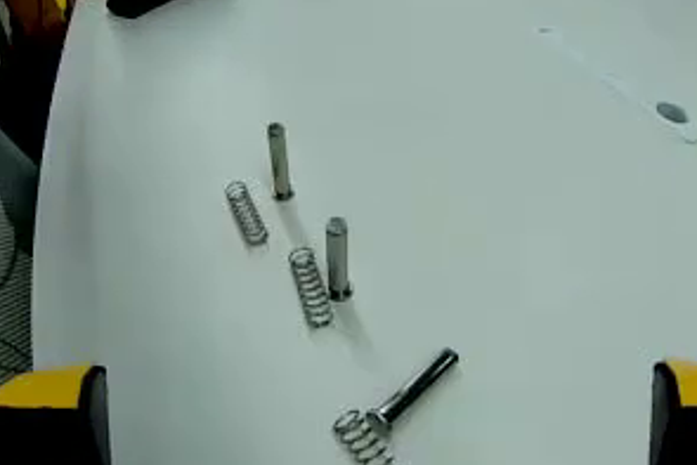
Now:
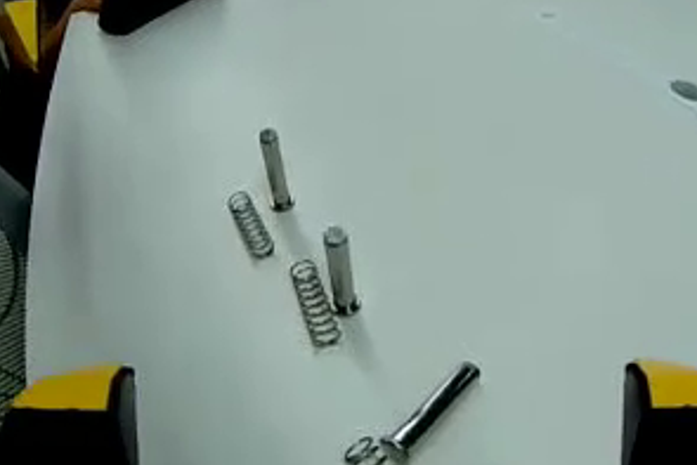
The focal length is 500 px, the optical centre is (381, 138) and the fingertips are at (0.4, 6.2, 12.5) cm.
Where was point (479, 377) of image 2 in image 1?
[458, 362]
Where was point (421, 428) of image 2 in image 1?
[403, 405]
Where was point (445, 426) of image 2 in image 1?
[425, 404]
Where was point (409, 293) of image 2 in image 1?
[401, 284]
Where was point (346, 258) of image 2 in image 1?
[343, 247]
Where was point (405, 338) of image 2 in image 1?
[392, 323]
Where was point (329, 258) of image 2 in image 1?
[329, 246]
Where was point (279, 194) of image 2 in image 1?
[281, 185]
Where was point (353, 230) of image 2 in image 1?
[348, 221]
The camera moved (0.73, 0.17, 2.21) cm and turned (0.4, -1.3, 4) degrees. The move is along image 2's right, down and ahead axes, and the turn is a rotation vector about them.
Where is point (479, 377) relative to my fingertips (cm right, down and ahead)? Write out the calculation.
Match in image 1: (458, 362)
Lens distortion: too large to triangulate
Depth ≈ 22.2 cm
Right of the camera ≈ 4.8 cm
Down from the camera ≈ 11.7 cm
From the fingertips = (right, down, depth) - fingertips = (4.8, 11.7, 22.2) - (0.4, 6.2, 12.5) = (4.4, 5.5, 9.7) cm
Would the fingertips close on that exact spot? no
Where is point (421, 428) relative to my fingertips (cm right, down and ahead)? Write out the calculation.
Match in image 1: (403, 405)
Lens distortion: too large to triangulate
Depth ≈ 19.6 cm
Right of the camera ≈ 1.8 cm
Down from the camera ≈ 13.0 cm
From the fingertips = (right, down, depth) - fingertips = (1.8, 13.0, 19.6) - (0.4, 6.2, 12.5) = (1.4, 6.8, 7.1) cm
Would the fingertips close on that exact spot? no
